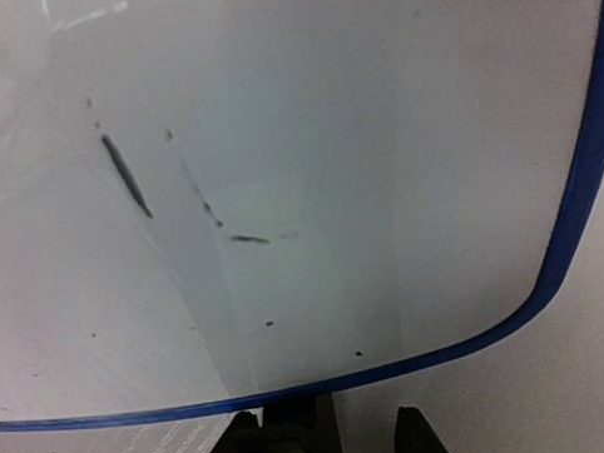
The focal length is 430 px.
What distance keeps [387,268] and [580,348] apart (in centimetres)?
6.9

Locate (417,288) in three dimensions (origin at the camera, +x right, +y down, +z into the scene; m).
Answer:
(0.019, 0.010, 0.069)

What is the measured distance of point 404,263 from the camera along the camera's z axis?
6.5 centimetres

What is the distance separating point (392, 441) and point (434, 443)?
0.022m

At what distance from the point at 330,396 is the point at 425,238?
52mm

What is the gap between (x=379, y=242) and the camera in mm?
61

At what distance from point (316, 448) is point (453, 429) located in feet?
0.119

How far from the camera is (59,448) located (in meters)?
0.112

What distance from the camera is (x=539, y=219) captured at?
62 mm

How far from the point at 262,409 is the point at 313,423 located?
0.044 feet

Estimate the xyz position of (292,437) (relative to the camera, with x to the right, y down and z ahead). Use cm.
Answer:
(-0.2, 3.9, 7.4)

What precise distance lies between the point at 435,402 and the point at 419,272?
0.158 ft

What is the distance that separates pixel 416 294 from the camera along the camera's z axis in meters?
0.070

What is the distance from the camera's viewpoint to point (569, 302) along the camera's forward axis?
9.6cm

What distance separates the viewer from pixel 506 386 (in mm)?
93

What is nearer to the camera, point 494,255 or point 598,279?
point 494,255

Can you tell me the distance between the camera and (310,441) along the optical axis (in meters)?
0.078

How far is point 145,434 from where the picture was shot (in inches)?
4.25

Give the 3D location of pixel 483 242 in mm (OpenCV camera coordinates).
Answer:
(28, 3, 63)
